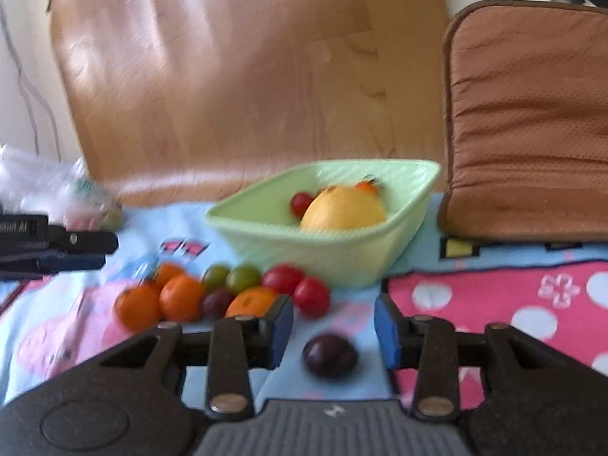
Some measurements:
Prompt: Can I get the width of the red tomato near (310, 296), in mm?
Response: approx. 26 millimetres

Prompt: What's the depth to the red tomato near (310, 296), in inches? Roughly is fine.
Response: approx. 9 inches

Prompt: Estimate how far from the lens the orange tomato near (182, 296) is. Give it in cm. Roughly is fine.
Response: approx. 23 centimetres

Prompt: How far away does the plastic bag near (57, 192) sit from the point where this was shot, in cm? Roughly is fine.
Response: approx. 44 centimetres

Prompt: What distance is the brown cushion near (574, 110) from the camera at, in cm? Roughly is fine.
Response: approx. 32 centimetres

